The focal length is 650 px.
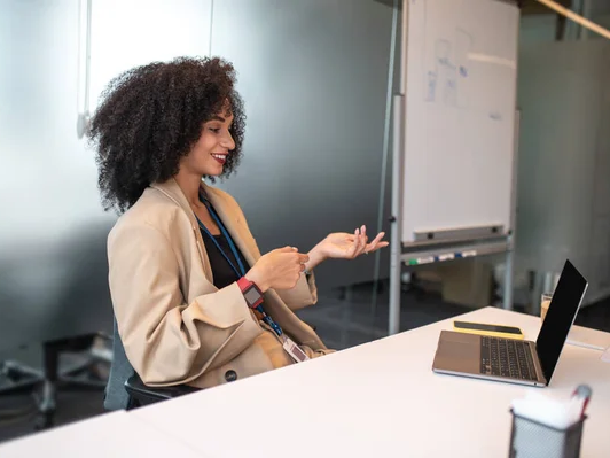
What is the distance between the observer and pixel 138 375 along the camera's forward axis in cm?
164

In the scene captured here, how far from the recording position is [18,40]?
2.08 meters

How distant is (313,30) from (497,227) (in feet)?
5.54

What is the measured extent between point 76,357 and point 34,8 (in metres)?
1.20

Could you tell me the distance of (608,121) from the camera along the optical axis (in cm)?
487

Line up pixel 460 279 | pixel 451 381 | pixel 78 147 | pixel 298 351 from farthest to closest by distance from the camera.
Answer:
pixel 460 279
pixel 78 147
pixel 298 351
pixel 451 381

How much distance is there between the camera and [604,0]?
4841 mm

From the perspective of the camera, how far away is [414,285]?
379cm

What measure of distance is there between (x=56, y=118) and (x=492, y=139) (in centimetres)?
253

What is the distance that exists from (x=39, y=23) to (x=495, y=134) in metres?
2.64

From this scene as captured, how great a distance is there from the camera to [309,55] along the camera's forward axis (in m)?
3.09

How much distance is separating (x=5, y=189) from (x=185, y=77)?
724mm

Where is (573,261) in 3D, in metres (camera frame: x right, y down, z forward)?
(2.06, 0.25, 5.00)

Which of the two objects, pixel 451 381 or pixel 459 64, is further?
pixel 459 64

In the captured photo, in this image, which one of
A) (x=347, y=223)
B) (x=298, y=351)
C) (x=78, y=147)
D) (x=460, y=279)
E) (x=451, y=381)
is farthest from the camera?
(x=460, y=279)

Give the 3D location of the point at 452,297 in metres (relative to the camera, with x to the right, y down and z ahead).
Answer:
(0.92, 0.43, 4.08)

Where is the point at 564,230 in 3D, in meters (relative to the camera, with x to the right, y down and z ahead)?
(1.98, 0.01, 4.98)

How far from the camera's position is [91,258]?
92.0 inches

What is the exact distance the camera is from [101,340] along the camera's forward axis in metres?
2.38

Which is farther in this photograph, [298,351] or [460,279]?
[460,279]

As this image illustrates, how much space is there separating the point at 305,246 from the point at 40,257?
1313mm

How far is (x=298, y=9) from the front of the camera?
3002mm
